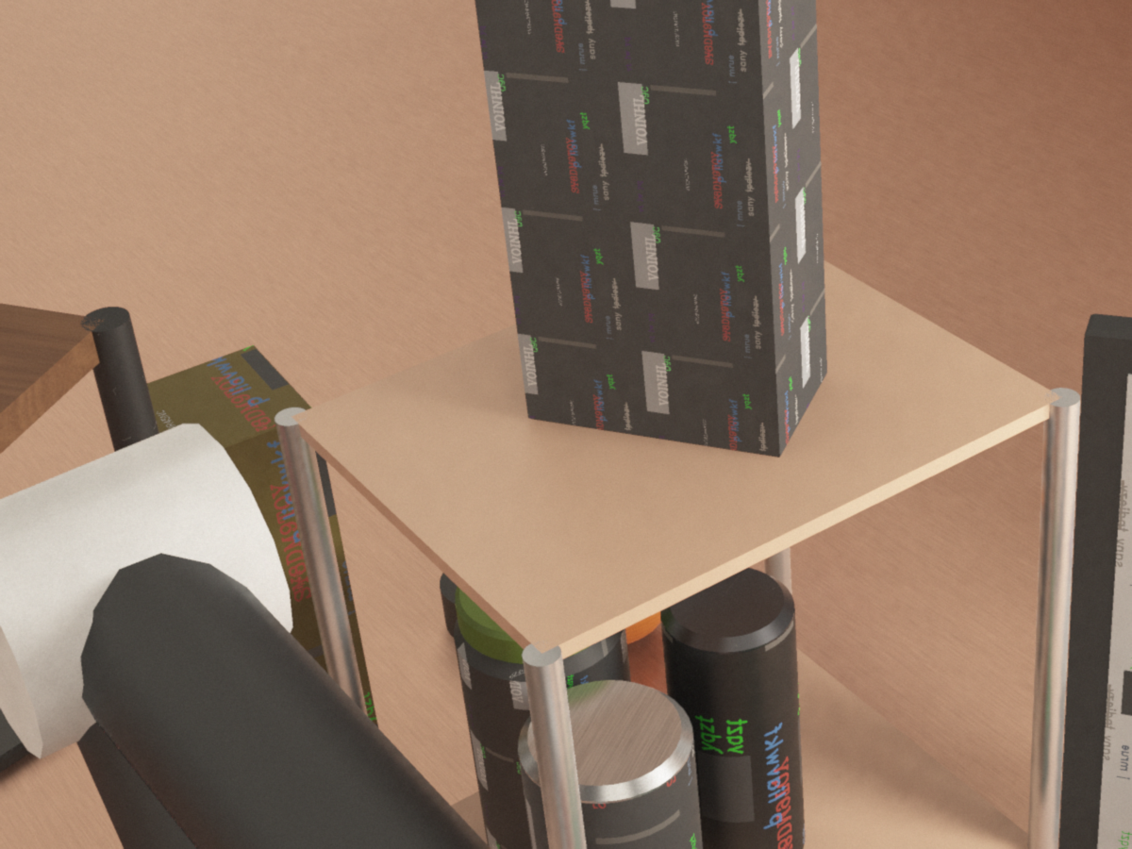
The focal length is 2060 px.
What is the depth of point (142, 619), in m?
0.499
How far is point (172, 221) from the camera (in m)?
1.440
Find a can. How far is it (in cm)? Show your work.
Pixel: (740, 708)
Endpoints: (686, 712), (798, 707)
Size in pixels = √((798 − 686)² + (712 − 707)²) = 112 px
Actual size ≈ 4.6 cm
Distance from the camera = focal length × actual size / size in pixels = 2060 × 4.6 / 112 = 84.6 cm
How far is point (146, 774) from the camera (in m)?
0.489
